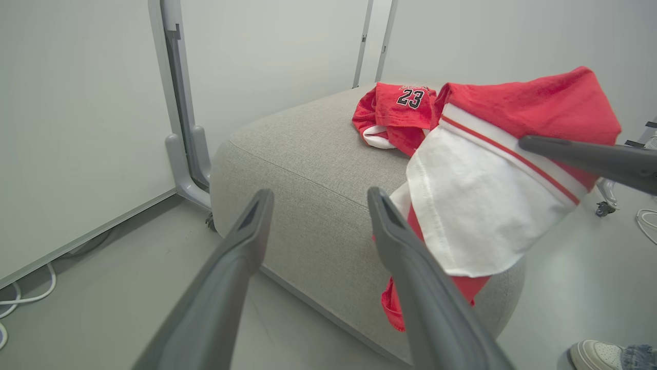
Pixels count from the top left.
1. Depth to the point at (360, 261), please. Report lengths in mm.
352 mm
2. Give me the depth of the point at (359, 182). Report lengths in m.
0.371 m
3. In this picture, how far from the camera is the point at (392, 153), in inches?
16.8 in
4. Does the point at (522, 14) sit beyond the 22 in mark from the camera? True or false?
true
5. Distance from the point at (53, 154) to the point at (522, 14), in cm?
154.3 cm
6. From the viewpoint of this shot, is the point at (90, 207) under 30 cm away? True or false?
false
